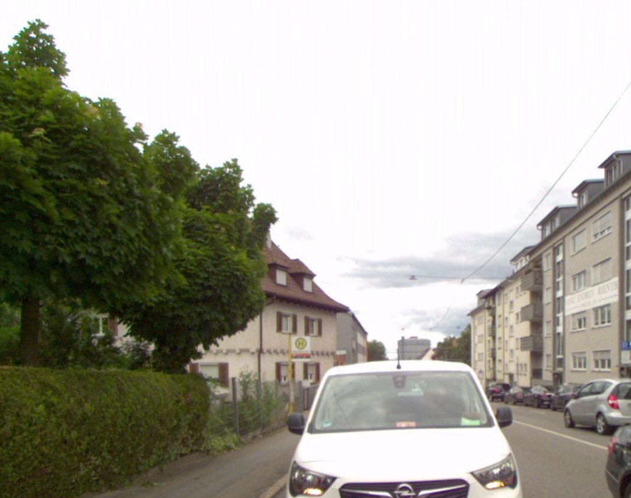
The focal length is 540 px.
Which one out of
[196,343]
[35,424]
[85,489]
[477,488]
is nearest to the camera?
[477,488]

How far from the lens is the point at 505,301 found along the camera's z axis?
5952 cm

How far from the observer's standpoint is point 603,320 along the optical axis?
103 ft

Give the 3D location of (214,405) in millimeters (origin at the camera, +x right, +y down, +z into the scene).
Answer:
(-2159, 3373, 11813)

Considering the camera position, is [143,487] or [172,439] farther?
[172,439]

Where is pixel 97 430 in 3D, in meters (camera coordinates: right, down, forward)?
(-2.63, 2.24, 6.83)

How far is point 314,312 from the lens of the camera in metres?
35.3

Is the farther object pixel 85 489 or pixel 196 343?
pixel 196 343

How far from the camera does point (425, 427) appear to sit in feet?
17.0

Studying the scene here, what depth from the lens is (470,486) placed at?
3.26m

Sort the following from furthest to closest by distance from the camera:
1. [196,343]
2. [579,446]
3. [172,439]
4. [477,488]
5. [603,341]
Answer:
[603,341] > [579,446] > [196,343] > [172,439] > [477,488]

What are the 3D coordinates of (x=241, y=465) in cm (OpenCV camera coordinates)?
(-147, 423, 1040)

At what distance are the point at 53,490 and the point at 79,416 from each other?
0.88 m

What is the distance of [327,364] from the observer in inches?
1430

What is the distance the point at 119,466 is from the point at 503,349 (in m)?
58.5

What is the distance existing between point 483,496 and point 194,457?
8.25 meters

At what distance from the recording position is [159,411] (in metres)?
8.67

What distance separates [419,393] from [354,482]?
59.1 inches

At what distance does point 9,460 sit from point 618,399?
12796 mm

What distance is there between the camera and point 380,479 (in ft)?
11.1

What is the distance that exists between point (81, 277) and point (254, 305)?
17.4 feet

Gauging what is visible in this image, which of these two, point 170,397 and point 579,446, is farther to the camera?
point 579,446

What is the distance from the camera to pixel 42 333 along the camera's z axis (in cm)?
1259
